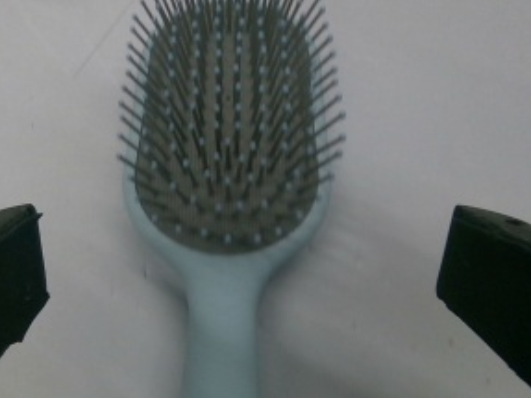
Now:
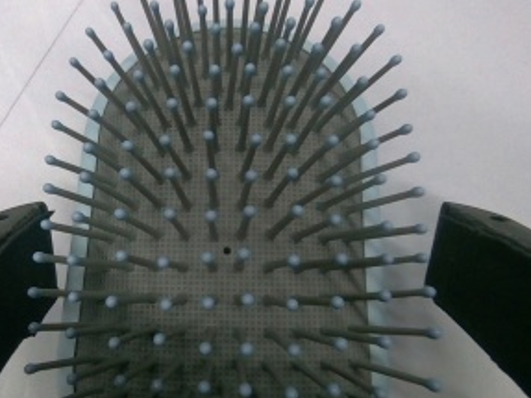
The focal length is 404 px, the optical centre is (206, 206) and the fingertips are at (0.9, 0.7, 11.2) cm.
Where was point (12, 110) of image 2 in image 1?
[87, 61]
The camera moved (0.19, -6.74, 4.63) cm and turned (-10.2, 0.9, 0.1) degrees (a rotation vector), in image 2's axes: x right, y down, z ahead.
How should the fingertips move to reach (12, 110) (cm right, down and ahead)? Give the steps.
Match in image 1: (87, 61)
Lens distortion: small
Without the rotation = (87, 61) rotated by (10.2, -0.9, -0.1) degrees = (69, -27)
Disparity in y = -27 - 110 = -137 px
Pixels from centre = -27 - 206 = -233 px
Depth = (focal length * move down - pixels from centre * move ahead) / disparity = (404 * (-6.74) - (-233) * 4.63) / (-137) = (-2722.96 - (-1078.79)) / (-137) = -1644.17 / (-137) = 12.0 cm
Right of the camera = (x - centre x) * depth / focal length = (12 - 206) * 12.0 / 404 = -5.8 cm
Down from the camera = (y - centre y) * depth / focal length = (110 - 206) * 12.0 / 404 = -2.9 cm
Offset = (right, down, depth) - fingertips = (-5.8, -2.9, 12.0) - (0.9, 0.7, 11.2) = (-6.7, -3.6, 0.8) cm
Would closing now pinch that exact spot? no
